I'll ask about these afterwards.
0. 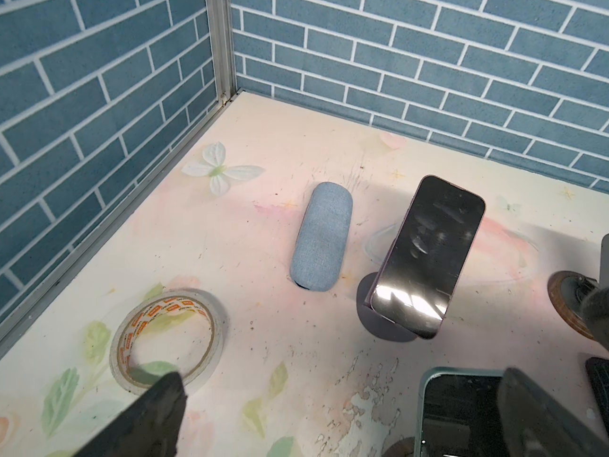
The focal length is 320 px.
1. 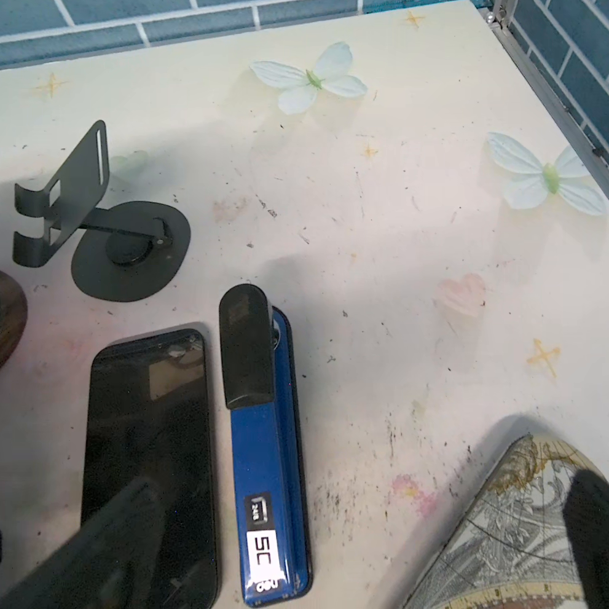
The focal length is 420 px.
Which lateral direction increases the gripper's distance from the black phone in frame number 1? right
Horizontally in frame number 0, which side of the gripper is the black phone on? right
